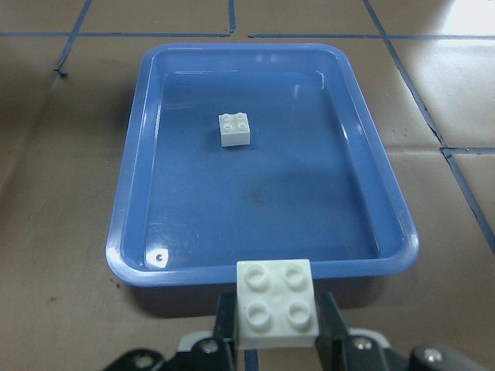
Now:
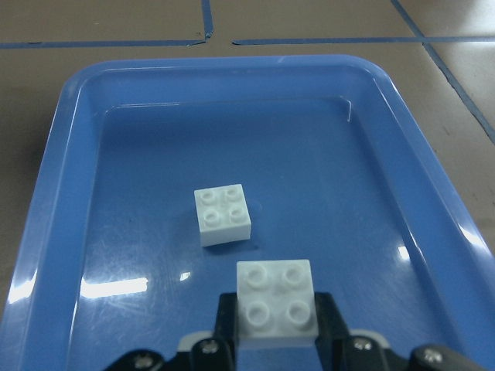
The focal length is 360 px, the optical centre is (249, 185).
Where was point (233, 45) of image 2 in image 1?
[248, 38]
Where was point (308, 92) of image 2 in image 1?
[296, 68]
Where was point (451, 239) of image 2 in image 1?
[364, 145]
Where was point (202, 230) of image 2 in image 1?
[222, 134]
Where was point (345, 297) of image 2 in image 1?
[301, 174]
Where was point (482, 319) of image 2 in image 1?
[373, 182]
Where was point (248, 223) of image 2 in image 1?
[248, 132]
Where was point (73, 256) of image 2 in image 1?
[151, 145]
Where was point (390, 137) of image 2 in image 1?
[342, 94]
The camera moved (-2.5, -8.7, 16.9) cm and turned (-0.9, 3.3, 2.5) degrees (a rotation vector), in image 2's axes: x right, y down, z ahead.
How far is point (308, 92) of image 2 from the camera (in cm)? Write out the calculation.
In image 1: (296, 68)
Lens distortion: small
Without the rotation = (296, 68) rotated by (0.9, -3.3, -2.5) degrees = (270, 61)
Shift in x = 270 - 308 = -38 px
Pixels from centre = 270 - 249 = 21 px
Depth = (focal length * move right - pixels from centre * move ahead) / shift = (360 * (-2.5) - 21 * 16.9) / (-38) = (-900 - 354.9) / (-38) = -1254.9 / (-38) = 33.0 cm
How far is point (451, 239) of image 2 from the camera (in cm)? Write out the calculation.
In image 1: (364, 145)
Lens distortion: small
Without the rotation = (364, 145) rotated by (0.9, -3.3, -2.5) degrees = (340, 136)
Shift in x = 340 - 451 = -111 px
Pixels from centre = 340 - 249 = 91 px
Depth = (focal length * move right - pixels from centre * move ahead) / shift = (360 * (-2.5) - 91 * 16.9) / (-111) = (-900 - 1537.9) / (-111) = -2437.9 / (-111) = 22.0 cm
